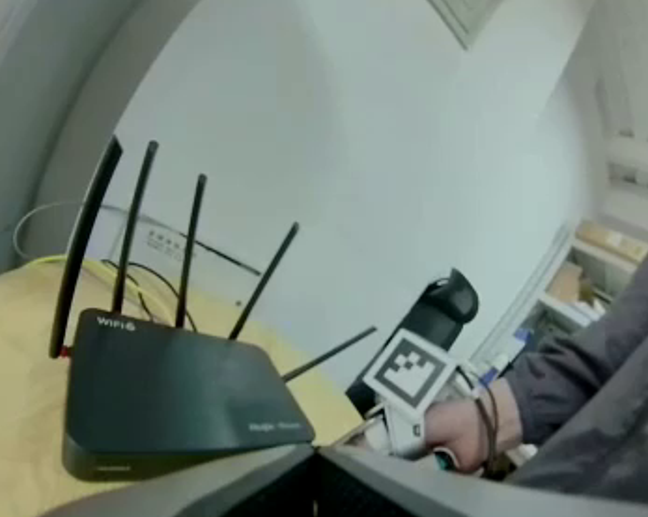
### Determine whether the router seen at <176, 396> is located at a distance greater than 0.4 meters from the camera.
no

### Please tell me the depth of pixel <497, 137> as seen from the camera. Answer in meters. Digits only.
0.785

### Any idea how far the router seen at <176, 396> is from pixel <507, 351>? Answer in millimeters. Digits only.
1634

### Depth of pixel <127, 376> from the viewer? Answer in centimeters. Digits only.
19.6

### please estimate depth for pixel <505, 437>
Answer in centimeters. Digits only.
19.6

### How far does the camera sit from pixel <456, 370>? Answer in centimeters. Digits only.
24.5

